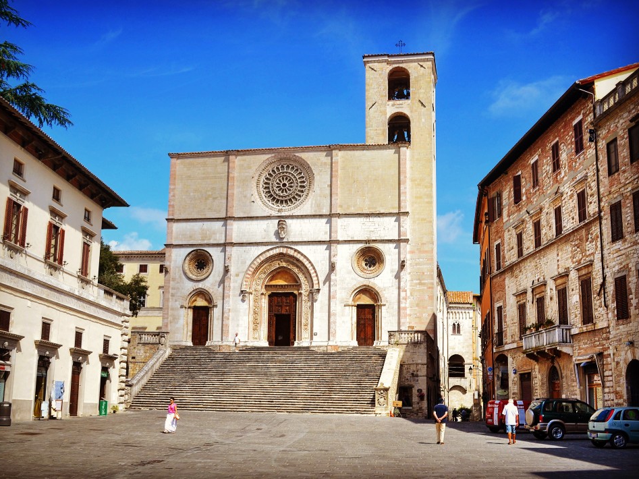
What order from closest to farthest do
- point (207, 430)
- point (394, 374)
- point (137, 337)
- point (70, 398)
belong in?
point (207, 430) < point (70, 398) < point (394, 374) < point (137, 337)

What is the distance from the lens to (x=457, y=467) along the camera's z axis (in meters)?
14.1

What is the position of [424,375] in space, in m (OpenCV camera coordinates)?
(5.30, 6.89, 37.49)

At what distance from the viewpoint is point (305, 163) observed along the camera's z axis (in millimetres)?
46242

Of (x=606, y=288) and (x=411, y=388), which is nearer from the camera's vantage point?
(x=606, y=288)

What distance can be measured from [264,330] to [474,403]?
674 inches

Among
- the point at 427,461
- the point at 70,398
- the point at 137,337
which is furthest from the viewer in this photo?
the point at 137,337

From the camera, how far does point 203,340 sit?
44.8m

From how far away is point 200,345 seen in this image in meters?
44.5

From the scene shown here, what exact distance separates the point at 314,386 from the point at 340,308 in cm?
851

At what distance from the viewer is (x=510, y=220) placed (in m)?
37.2

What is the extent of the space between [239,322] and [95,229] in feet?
48.1

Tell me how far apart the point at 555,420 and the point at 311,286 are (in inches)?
879

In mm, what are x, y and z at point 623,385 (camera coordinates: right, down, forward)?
(10389, 4987, 25338)

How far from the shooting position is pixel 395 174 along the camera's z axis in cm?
4485

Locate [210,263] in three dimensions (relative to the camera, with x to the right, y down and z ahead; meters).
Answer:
(-6.71, 1.48, 45.47)

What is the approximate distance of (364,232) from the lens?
4395cm

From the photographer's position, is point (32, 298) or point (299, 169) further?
point (299, 169)

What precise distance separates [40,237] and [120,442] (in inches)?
397

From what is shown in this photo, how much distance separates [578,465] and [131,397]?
81.9 feet

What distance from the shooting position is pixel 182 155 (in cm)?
4754

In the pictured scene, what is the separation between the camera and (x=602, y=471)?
13.8m
